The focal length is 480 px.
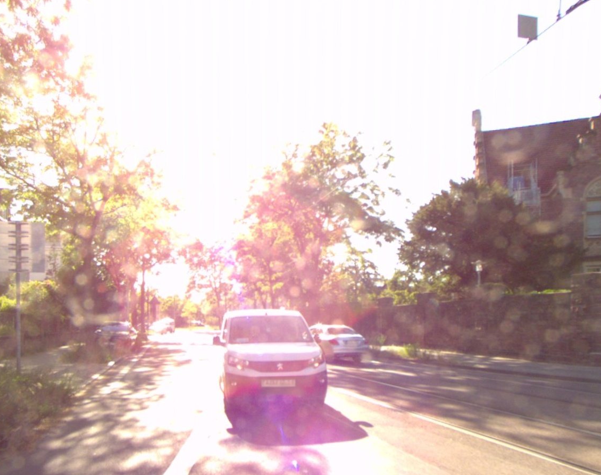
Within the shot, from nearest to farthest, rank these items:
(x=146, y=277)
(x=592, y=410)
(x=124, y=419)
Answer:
(x=124, y=419) < (x=592, y=410) < (x=146, y=277)

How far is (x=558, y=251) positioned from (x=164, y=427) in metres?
25.4

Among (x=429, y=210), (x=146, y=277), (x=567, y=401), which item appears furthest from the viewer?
(x=146, y=277)

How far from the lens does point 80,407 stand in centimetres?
891

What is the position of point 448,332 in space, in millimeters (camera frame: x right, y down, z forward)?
(6525, 4378, 22207)

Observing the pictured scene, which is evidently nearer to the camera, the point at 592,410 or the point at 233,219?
the point at 592,410

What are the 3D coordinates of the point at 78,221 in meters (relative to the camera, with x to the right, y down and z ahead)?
(-8.55, -0.60, 18.13)

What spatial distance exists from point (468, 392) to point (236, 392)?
6.24 metres

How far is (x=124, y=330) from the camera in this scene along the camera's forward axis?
23.5m

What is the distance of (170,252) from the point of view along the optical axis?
45.8 metres

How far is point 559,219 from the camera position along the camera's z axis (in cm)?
3938

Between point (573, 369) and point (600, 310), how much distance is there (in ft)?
6.22

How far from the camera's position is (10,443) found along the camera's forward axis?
534 cm

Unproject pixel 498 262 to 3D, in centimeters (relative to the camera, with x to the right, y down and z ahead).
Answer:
(1118, 170, 2951)

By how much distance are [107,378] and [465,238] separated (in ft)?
71.4

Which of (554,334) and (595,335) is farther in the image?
(554,334)

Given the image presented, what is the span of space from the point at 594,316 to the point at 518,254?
42.4 ft

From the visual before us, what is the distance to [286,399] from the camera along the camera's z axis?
7713mm

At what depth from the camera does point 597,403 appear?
10.0 meters

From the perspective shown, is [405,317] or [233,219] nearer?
[405,317]

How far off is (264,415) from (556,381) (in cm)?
879

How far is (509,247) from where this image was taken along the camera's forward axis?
2663 centimetres

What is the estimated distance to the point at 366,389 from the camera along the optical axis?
11.4m
